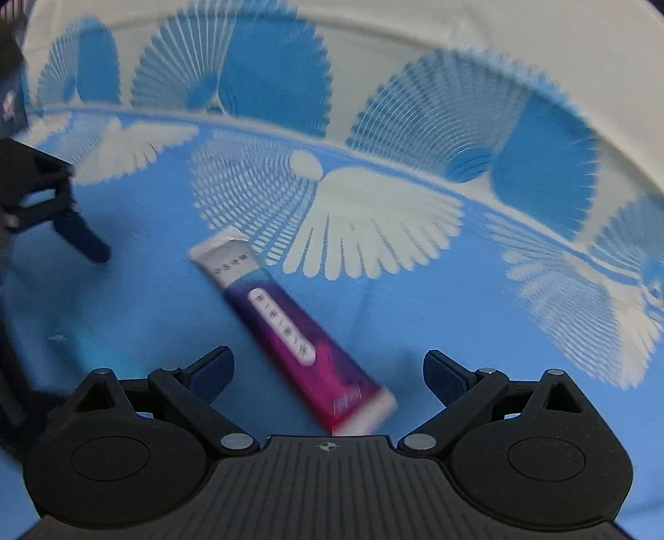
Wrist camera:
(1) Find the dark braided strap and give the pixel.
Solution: not in this picture
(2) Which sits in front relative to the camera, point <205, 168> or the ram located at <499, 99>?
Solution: ram not found
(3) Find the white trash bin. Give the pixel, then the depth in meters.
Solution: not in the image
